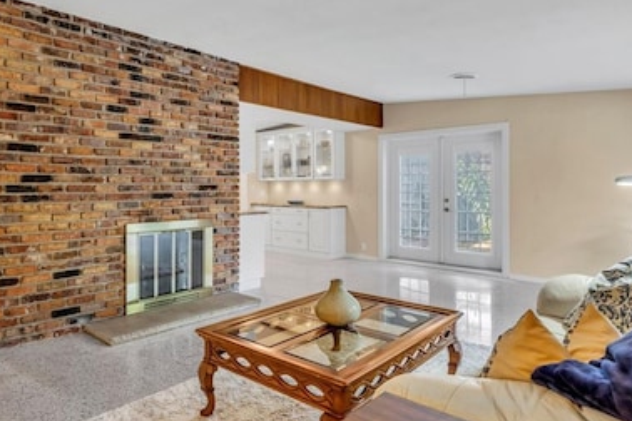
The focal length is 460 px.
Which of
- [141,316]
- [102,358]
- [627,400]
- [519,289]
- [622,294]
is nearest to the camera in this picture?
[627,400]

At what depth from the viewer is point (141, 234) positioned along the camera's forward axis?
3.72 metres

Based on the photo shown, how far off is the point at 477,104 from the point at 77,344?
17.4ft

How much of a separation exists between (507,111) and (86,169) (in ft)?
16.2

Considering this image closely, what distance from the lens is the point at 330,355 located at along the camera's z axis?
6.94 feet

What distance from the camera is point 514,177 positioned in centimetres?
595

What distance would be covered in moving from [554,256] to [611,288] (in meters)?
3.74

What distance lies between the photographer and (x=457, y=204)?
6539 millimetres

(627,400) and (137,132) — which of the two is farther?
(137,132)

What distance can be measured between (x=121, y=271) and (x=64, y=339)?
0.66 metres

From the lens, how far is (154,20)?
3.22m

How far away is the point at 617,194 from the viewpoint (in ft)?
17.7

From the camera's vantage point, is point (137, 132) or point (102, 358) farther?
point (137, 132)

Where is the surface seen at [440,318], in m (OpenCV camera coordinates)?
(0.66, 0.58, 2.61)

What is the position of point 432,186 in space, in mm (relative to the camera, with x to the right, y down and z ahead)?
(1607, -360, 6720)

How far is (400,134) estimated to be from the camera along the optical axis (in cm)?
676

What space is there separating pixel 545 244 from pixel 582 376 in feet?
16.8

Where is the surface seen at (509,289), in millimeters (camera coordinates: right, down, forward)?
(2073, 857, 5318)

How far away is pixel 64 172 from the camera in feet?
10.3

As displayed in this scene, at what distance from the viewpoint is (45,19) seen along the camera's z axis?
298 cm

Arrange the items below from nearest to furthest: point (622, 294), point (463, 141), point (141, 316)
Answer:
point (622, 294) → point (141, 316) → point (463, 141)

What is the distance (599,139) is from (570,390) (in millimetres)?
5152

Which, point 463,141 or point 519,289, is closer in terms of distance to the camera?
point 519,289
